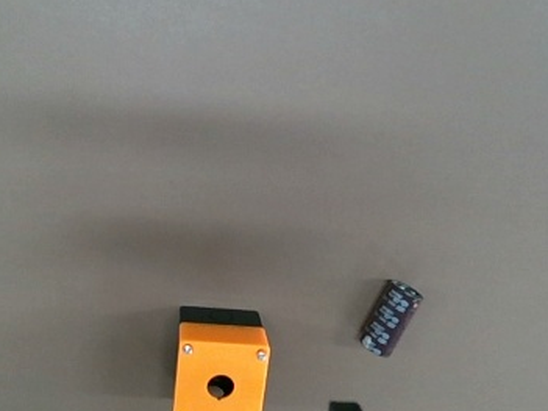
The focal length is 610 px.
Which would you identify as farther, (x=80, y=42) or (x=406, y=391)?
(x=406, y=391)

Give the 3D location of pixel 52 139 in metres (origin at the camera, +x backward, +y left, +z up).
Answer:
(-0.467, 0.178, 0.053)

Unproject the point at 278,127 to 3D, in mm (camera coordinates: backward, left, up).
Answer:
(-494, -3, 63)

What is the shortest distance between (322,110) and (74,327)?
0.928ft

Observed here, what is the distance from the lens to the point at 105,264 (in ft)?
1.65

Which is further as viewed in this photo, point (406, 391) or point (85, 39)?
point (406, 391)

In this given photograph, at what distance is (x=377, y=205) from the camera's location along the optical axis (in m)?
0.53

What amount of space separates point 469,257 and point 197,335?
0.25m

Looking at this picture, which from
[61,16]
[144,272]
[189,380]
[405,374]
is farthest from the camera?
[405,374]

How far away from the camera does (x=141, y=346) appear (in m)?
0.53

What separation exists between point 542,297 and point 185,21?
0.40 meters

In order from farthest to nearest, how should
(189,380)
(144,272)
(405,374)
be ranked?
(405,374)
(144,272)
(189,380)

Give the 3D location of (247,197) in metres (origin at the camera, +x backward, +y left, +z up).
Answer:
(-0.506, 0.023, 0.007)

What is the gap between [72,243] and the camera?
494 mm

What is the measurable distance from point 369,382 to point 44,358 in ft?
0.97

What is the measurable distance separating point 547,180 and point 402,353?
0.644 feet

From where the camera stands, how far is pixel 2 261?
0.49 metres

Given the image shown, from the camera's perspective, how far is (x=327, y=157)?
50.7cm

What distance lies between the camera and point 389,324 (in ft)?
1.75

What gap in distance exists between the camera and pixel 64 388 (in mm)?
531

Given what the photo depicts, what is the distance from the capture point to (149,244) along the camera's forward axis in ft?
1.66

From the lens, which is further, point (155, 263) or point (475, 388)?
point (475, 388)

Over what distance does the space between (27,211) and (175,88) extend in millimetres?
160
